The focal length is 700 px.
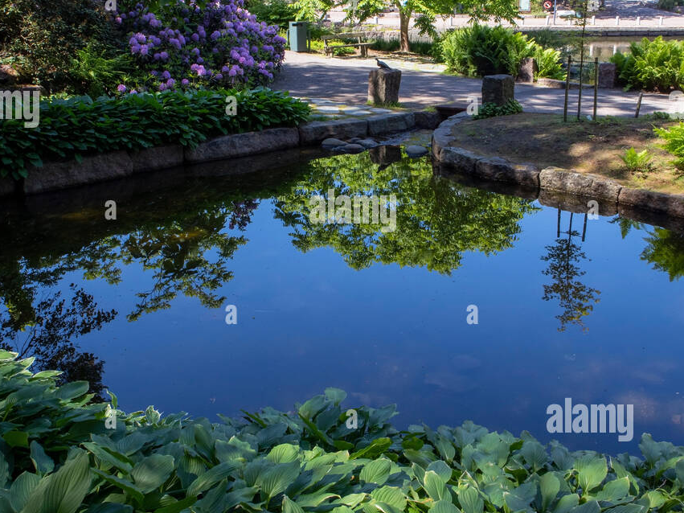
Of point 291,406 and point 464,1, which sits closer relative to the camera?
point 291,406

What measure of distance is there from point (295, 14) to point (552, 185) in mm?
15741

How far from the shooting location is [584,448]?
3524 millimetres

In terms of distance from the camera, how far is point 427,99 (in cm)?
1301

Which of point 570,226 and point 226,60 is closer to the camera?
point 570,226

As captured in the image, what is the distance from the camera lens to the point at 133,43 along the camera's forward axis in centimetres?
1068

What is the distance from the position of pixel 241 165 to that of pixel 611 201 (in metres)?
4.78

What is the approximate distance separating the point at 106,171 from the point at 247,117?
231 cm

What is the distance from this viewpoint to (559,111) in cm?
1143

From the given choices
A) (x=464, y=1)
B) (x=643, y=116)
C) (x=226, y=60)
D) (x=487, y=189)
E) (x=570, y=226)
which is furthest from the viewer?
(x=464, y=1)

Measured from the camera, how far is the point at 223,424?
286 cm

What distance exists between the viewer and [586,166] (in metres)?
8.28

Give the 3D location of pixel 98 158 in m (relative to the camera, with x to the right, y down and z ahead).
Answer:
(-2.95, -1.19, 8.59)

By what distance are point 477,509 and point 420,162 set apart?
326 inches

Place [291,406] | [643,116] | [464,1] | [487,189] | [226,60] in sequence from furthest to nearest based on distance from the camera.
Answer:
[464,1] → [226,60] → [643,116] → [487,189] → [291,406]

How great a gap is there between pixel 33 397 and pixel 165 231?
4740mm

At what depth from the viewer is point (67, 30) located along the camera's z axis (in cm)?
1045

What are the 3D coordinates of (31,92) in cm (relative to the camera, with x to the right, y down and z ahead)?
(-418, -221, 954)

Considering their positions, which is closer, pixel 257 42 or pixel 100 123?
pixel 100 123

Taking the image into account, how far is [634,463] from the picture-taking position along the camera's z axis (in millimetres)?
2596

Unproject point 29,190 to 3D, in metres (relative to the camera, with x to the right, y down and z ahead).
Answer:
(-3.52, -0.75, 7.98)

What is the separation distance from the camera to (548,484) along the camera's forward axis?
79.3 inches

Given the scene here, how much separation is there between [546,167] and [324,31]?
18.0 m
